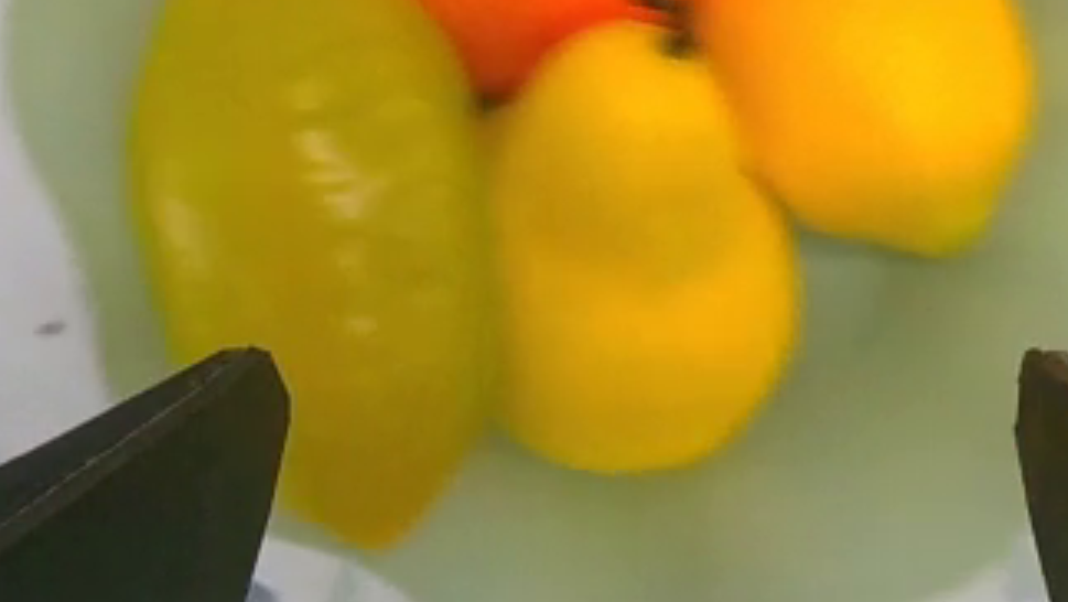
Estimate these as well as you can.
In the real world, how long is the yellow fruit near 646,253? Round it. Reply in plain English.
Best guess, 8 cm.

Estimate the real-world distance between the bowl near 867,497 and the yellow fruit near 646,253. Round it. Reply in plain English.
It's about 7 cm.

Who's closer to the camera, the yellow fruit near 646,253 or the bowl near 867,497? Reply in plain English.
The yellow fruit is closer.

